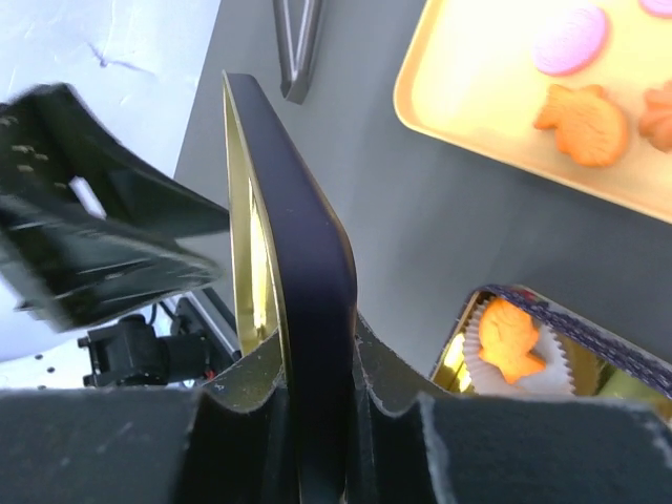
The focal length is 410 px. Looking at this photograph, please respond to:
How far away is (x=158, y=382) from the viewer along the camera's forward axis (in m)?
0.490

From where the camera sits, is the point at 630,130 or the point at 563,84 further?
the point at 563,84

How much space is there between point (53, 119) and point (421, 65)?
269 millimetres

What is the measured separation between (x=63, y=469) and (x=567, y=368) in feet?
0.844

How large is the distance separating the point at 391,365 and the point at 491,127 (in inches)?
10.29

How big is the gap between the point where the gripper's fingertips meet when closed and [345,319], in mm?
71

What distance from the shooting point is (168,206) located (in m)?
0.249

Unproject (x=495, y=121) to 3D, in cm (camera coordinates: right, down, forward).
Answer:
(11.5, -9.7, 29.6)

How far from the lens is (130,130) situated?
26.03 inches

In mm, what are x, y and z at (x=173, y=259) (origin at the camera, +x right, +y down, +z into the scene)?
(-81, 2, 205)

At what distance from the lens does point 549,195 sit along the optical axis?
0.272 metres

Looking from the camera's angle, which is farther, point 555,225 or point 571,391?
point 555,225

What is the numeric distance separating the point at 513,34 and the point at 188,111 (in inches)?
22.19

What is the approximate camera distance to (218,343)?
0.551 m

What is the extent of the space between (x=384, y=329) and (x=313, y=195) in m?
0.284

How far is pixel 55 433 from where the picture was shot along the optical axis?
0.103ft

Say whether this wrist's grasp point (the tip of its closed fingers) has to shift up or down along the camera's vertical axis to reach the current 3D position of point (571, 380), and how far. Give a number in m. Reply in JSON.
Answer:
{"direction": "down", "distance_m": 0.050}

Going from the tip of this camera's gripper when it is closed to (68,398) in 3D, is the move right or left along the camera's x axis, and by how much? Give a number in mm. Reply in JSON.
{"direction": "left", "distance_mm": 18}

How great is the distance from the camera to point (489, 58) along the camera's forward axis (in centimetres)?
30.0

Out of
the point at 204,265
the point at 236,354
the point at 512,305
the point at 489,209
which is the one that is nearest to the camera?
the point at 204,265

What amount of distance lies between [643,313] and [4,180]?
13.00 inches

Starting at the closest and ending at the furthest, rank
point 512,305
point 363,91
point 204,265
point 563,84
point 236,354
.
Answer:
point 204,265 < point 512,305 < point 563,84 < point 363,91 < point 236,354

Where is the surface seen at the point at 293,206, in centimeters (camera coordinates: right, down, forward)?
(-0.9, -1.1, 9.2)

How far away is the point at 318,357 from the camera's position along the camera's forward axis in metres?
0.078

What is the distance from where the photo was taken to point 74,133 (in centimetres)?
22.1

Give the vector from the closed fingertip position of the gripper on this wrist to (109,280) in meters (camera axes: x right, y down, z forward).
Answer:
(-0.110, -0.007, 0.057)

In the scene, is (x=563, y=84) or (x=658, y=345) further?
(x=563, y=84)
